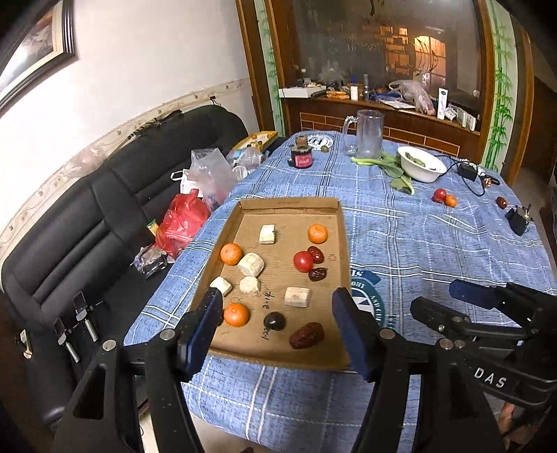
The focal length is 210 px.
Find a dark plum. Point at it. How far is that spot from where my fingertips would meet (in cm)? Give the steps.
Where the fingertips would meet: pixel (277, 290), depth ≈ 13.1 cm
Dark plum: pixel (274, 321), depth ≈ 25.5 cm
Forward = object depth - fingertip depth = 25.5 - 13.1 = 12.4 cm
Right of the fingertips ≈ -0.4 cm
Down from the fingertips ≈ 7.4 cm
Distance = sqrt(forward^2 + right^2 + down^2) = sqrt(12.4^2 + (-0.4)^2 + 7.4^2) = 14.4 cm
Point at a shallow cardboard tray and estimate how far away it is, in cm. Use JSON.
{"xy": [343, 251], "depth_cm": 32.7}
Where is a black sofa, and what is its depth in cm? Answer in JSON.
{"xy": [104, 223], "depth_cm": 77.4}
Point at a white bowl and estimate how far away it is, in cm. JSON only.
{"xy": [421, 168], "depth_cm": 42.4}
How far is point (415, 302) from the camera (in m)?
0.131
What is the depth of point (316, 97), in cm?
103.8
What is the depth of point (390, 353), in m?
0.058
